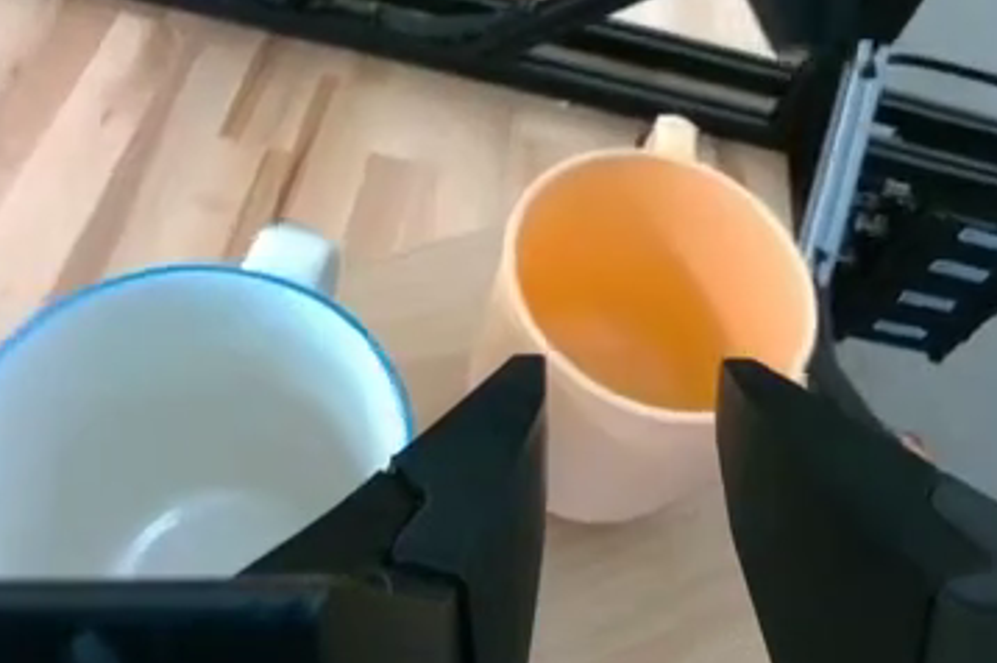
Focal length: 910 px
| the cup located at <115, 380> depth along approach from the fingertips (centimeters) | 4.9 |
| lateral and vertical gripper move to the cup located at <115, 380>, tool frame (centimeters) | 9.1 left / 2.5 down |
